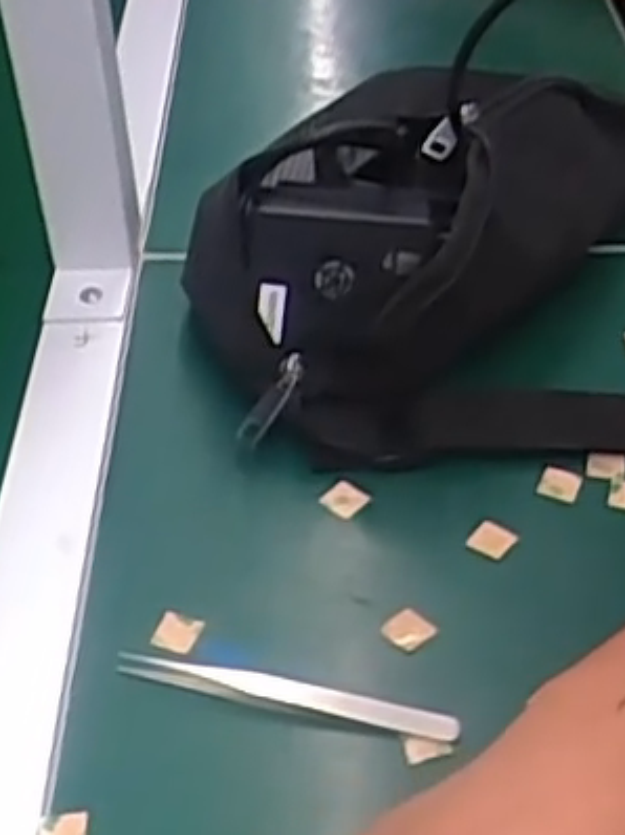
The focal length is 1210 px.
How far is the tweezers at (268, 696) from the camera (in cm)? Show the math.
Edge pixels: (119, 659), (460, 730)
Real size across the view ≈ 12.0 cm
Apparent size = √((460 - 119)² + (730 - 659)²) = 348 px
Distance = focal length · real size / apparent size = 1210 · 12.0 / 348 = 41.7 cm
